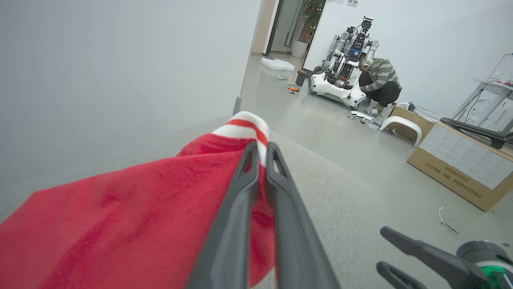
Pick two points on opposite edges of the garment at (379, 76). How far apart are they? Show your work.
True size ≈ 32.2 cm
Endpoints: (379, 58), (380, 88)
Apparent size = √((380 - 379)² + (88 - 58)²) = 30 px
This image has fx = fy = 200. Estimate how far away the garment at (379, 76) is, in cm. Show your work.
Distance = focal length · true size / apparent size = 200 · 32.2 / 30 = 214.7 cm
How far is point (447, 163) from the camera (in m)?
1.350
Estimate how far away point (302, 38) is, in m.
4.392
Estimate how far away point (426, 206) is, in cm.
113.5
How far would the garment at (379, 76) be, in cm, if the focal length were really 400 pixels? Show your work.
Distance = focal length · true size / apparent size = 400 · 32.2 / 30 = 429.3 cm
